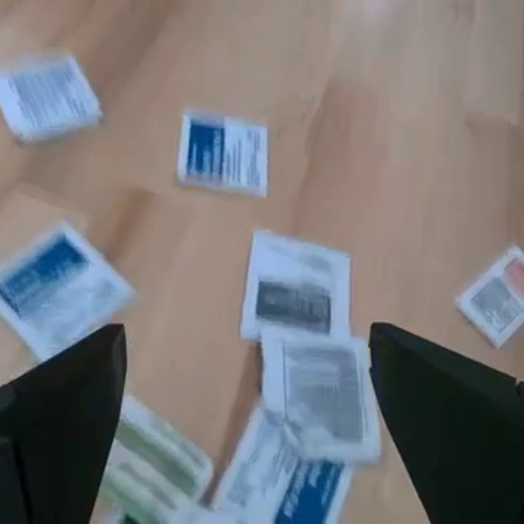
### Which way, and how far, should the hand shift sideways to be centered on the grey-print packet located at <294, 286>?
Right by 3.1 cm.

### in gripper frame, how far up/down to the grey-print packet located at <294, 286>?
Down by 3.3 cm.

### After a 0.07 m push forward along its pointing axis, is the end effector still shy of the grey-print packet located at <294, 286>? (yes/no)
Yes.

